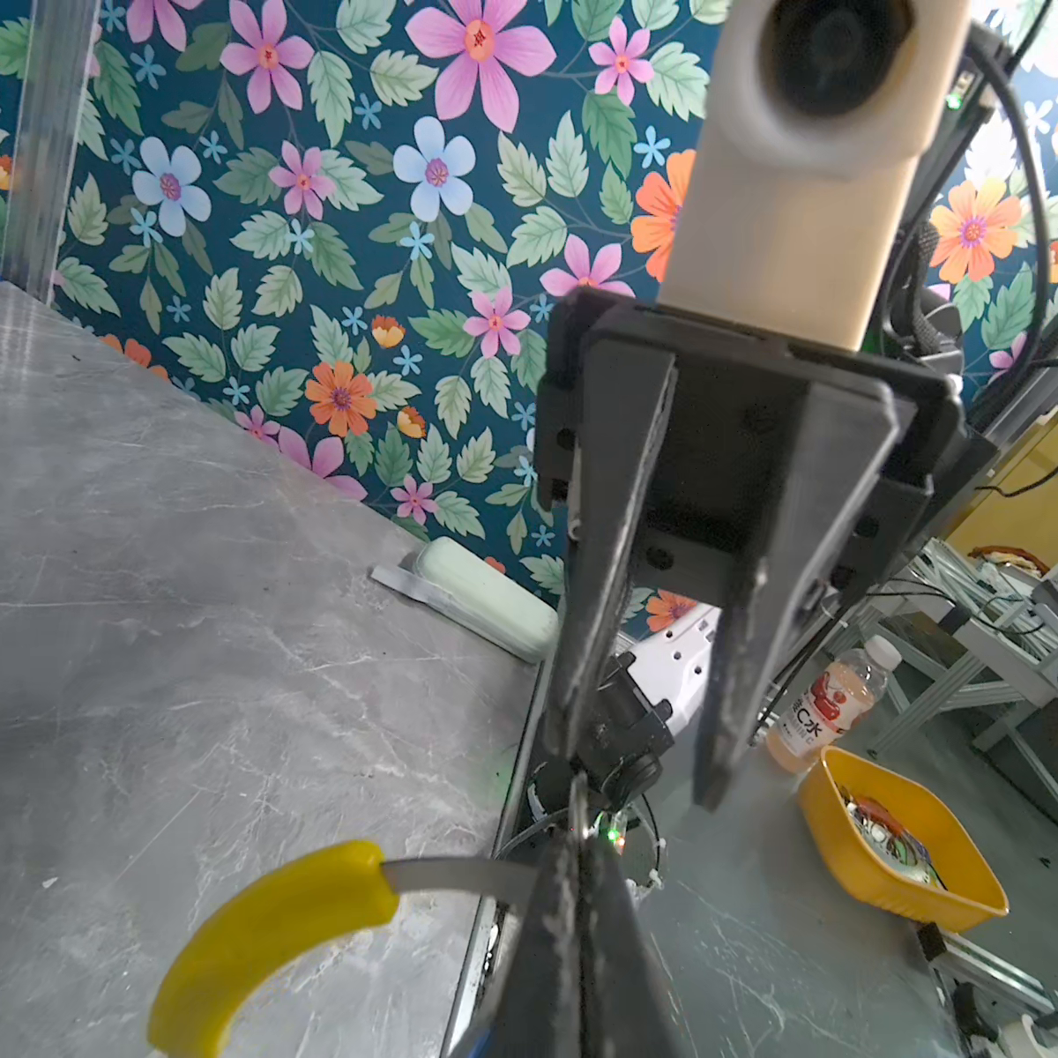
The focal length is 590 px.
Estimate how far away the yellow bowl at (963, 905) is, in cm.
66.4
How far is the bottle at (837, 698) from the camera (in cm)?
71.6
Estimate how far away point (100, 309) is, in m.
0.713
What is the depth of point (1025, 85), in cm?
53.3
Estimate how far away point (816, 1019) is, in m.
0.506
